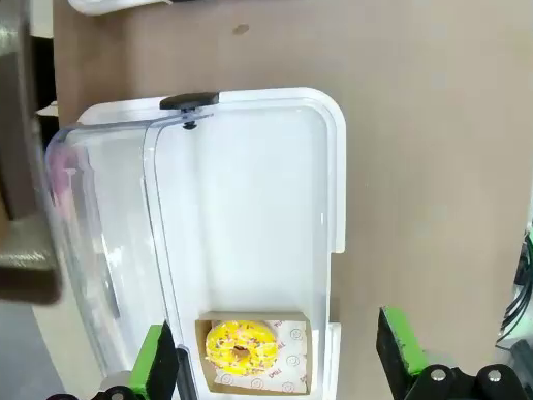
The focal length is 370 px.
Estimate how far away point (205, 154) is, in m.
0.408
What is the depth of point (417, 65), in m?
0.361
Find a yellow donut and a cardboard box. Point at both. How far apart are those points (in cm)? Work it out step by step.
Yellow donut: pixel (241, 346), depth ≈ 45.6 cm
Cardboard box: pixel (205, 324), depth ≈ 45.3 cm
Offset across the image ≈ 5.5 cm
Depth offset = 45.6 - 45.3 = 0.3 cm
Total distance = √(offset across the image² + depth offset²) = √(5.5² + 0.3²) = 5.5 cm
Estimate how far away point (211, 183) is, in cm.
41.9
